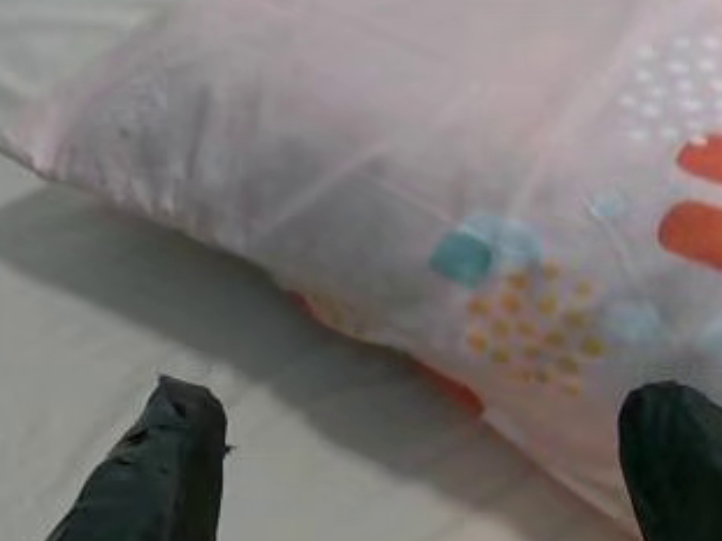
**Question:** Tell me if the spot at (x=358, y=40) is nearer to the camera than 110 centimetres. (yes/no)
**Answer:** Yes

